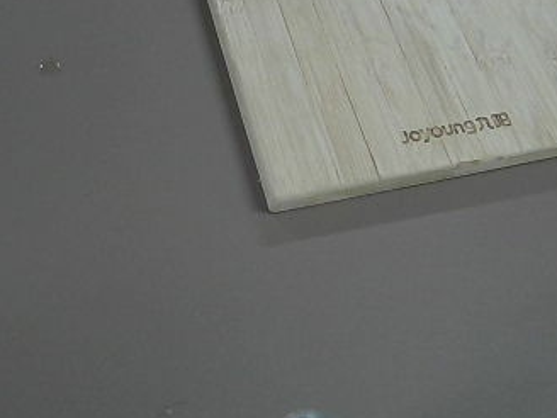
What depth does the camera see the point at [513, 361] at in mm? 424 millimeters.
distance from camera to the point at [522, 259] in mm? Maybe 452 millimeters.
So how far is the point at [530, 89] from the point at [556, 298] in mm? Approximately 133 millimeters.
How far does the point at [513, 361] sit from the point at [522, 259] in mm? approx 61 millimeters
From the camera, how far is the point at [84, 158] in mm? About 456 millimeters.
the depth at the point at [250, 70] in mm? 478 millimeters.
